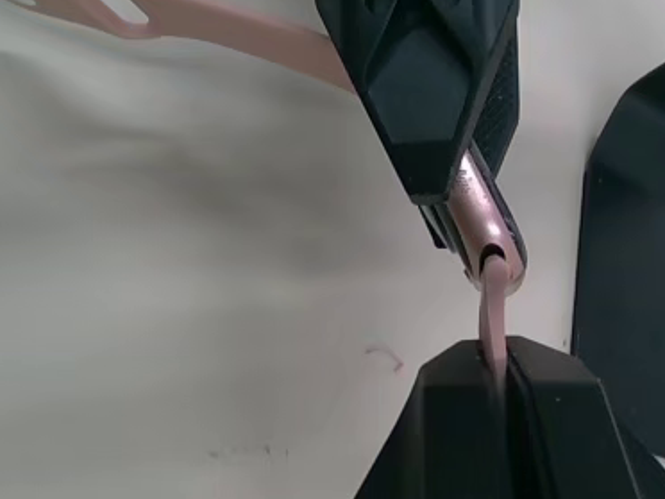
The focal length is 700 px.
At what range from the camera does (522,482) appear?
67 mm

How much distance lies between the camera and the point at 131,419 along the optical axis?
0.473 feet

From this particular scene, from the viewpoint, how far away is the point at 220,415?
0.151 meters

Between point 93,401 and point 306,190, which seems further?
point 306,190

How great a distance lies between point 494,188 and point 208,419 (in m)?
0.082

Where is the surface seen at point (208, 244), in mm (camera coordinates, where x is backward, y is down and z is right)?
(-164, -1, -28)

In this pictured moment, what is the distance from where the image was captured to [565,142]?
233 millimetres

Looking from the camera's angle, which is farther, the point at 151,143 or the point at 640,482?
the point at 151,143

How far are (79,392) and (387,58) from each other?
90 millimetres

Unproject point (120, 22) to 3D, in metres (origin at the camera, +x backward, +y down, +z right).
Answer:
(-0.167, -0.051, -0.047)

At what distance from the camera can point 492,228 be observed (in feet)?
0.322

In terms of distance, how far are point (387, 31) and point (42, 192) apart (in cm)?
9.0

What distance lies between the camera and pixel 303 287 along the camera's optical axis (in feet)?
0.556

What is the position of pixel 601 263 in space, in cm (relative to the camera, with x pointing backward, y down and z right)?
(-21.3, 0.4, 8.4)

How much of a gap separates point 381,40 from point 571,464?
0.199ft

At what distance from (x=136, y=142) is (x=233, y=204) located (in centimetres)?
2.5

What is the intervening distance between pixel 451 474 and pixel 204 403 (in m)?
0.097

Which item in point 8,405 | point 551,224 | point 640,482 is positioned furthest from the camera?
point 551,224

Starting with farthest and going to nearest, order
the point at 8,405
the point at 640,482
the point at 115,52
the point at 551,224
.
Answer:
the point at 551,224 > the point at 115,52 > the point at 8,405 > the point at 640,482

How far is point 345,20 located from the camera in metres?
0.097

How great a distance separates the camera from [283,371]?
16.0 cm

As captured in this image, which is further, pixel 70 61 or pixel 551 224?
pixel 551 224

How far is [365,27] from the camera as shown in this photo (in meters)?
0.096
